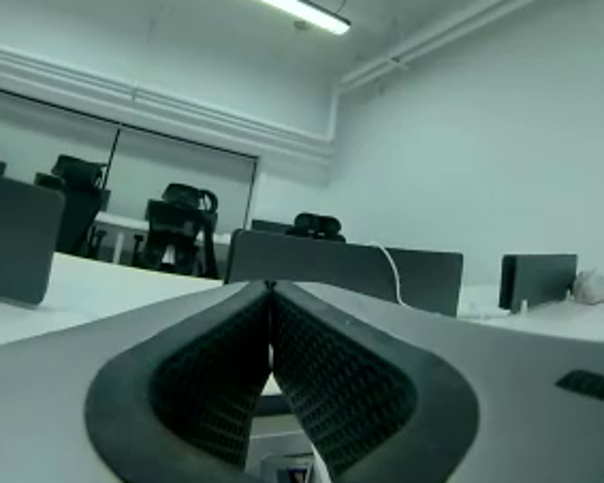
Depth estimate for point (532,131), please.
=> 215.4 cm or so.
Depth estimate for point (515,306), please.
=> 133.1 cm or so.
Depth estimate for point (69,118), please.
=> 287.6 cm or so.
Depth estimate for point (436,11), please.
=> 268.5 cm or so.
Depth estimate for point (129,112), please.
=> 295.5 cm or so.
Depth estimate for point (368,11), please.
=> 279.3 cm or so.
